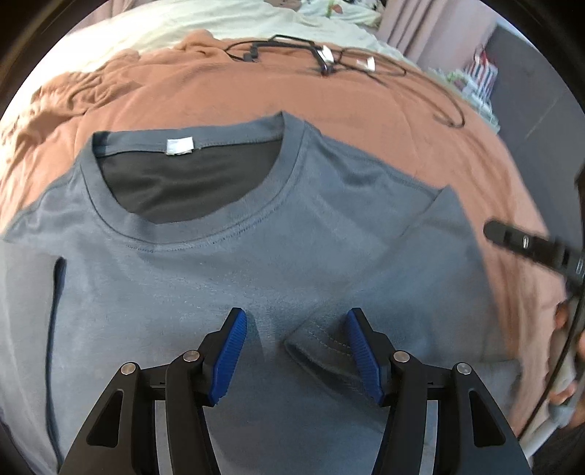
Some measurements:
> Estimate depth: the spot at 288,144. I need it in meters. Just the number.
0.163
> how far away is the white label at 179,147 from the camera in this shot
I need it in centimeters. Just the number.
14.5
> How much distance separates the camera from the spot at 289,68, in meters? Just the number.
0.198
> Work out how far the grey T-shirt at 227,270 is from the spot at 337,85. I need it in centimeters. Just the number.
23.2
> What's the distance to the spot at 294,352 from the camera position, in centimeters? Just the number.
11.6
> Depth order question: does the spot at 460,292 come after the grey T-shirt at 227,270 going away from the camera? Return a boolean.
true
